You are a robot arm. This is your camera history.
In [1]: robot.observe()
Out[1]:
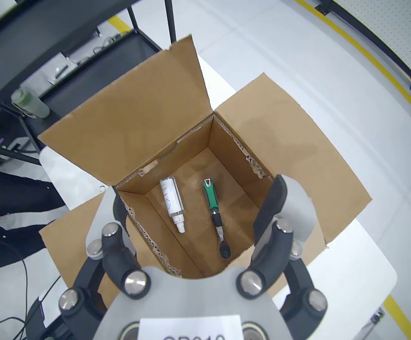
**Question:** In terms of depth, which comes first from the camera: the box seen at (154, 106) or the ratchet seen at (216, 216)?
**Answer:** the box

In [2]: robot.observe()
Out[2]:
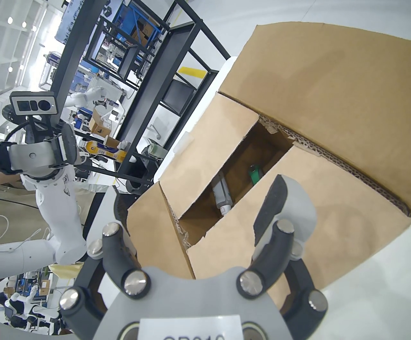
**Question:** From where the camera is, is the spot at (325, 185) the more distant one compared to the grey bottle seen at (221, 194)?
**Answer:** no

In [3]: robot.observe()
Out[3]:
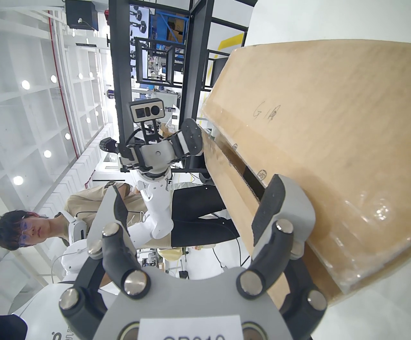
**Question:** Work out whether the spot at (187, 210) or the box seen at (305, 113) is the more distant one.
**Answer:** the spot at (187, 210)

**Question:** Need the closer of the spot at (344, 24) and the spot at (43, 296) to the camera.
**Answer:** the spot at (344, 24)

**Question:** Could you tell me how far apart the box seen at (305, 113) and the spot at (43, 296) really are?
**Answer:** 0.610 m

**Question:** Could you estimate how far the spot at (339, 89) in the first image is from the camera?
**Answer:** 1.285 m

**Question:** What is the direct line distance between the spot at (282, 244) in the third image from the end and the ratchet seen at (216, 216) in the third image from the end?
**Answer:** 0.323 m

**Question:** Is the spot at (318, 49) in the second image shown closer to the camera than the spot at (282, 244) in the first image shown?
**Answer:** no

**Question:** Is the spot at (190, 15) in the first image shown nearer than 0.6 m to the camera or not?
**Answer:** no

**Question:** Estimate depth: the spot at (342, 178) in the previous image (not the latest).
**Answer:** 0.132 m

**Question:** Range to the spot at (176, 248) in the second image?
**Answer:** 0.256 m

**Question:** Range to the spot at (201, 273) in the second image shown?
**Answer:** 0.209 m

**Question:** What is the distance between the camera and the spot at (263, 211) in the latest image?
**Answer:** 0.091 m

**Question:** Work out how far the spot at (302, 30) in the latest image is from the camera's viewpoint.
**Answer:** 0.299 m

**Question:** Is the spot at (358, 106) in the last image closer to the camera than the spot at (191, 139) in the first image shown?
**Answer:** yes

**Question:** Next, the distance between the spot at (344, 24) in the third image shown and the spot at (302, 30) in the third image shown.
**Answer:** 0.097 m

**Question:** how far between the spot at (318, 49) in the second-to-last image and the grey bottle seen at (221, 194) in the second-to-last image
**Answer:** 0.299 m

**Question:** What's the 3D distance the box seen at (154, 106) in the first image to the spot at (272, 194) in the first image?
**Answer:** 0.204 m

